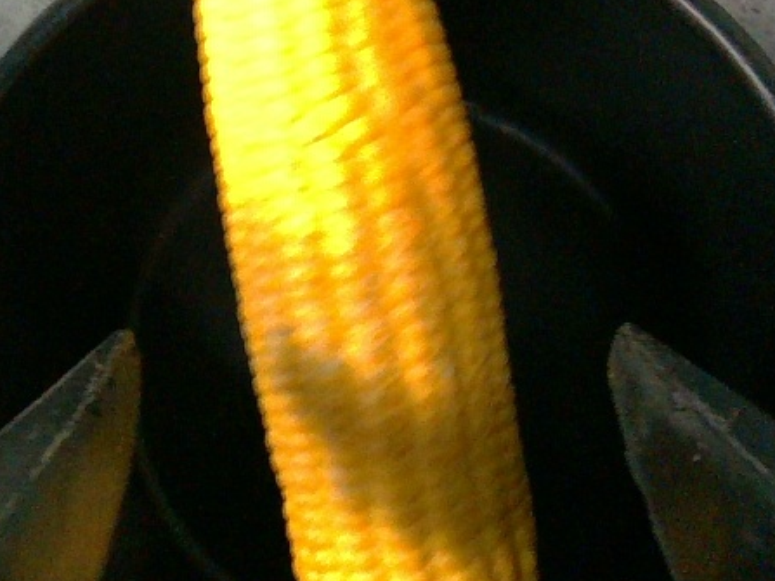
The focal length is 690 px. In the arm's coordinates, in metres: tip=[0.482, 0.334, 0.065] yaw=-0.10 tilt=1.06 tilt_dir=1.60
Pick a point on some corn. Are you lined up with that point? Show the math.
Corn: pixel (359, 245)
Going straight down, the gripper lands at: (371, 349)
Gap right in the image ≈ 0.000 m
Gap up in the image ≈ 0.014 m
Image right, in the arm's axes = (cos(yaw), sin(yaw)) = (cos(-0.10), sin(-0.10)) = (0.995, -0.100)
Image up, in the arm's axes = (-sin(yaw), cos(yaw)) = (0.100, 0.995)
Move = gap right · image right + gap up · image up = 0.000 · (0.995, -0.100) + 0.014 · (0.100, 0.995) = (0.001, 0.014) m
New position = tip + move = (0.482, 0.334) + (0.001, 0.014) = (0.483, 0.348) m
Distance to move = √(0.001² + 0.014²) = 0.014 m
Lined up (within 0.02 m)? 0.014 < 0.02, so yes
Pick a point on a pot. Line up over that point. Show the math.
Pot: pixel (656, 106)
Going straight down, the gripper lands at: (371, 349)
Gap right in the image ≈ 0.057 m
Gap up in the image ≈ 0.058 m
Image right, in the arm's axes = (cos(yaw), sin(yaw)) = (cos(-0.10), sin(-0.10)) = (0.995, -0.100)
Image up, in the arm's axes = (-sin(yaw), cos(yaw)) = (0.100, 0.995)
Move = gap right · image right + gap up · image up = 0.057 · (0.995, -0.100) + 0.058 · (0.100, 0.995) = (0.063, 0.052) m
New position = tip + move = (0.482, 0.334) + (0.063, 0.052) = (0.545, 0.386) m
Distance to move = √(0.063² + 0.052²) = 0.082 m
Lined up before moving (within 0.02 m)? 0.082 ≥ 0.02, so no
